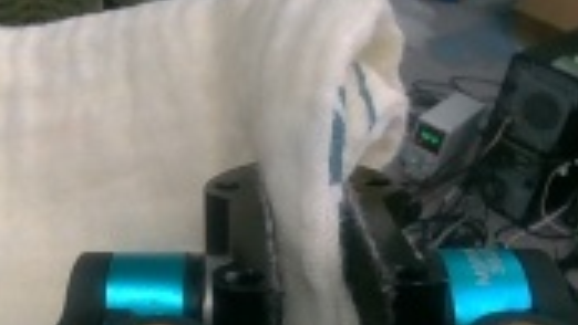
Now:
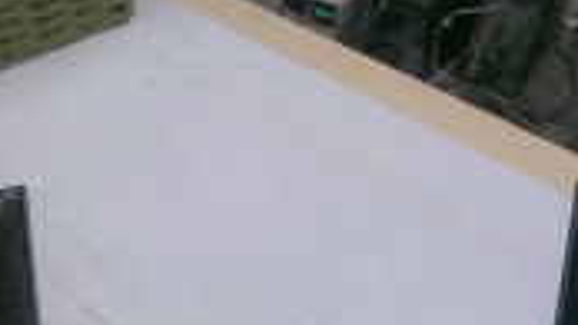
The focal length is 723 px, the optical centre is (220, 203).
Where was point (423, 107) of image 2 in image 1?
out of view
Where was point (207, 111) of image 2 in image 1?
out of view
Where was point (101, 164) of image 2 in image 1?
out of view
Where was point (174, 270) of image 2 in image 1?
out of view
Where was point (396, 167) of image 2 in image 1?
out of view
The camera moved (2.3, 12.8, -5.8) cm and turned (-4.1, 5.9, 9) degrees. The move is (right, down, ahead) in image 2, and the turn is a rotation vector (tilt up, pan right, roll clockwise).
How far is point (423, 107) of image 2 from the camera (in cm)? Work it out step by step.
Match in image 1: out of view, so can't triangulate
Estimated depth ≈ 46.3 cm
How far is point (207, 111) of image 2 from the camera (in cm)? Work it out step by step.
Match in image 1: out of view, so can't triangulate
Estimated depth ≈ 41.8 cm
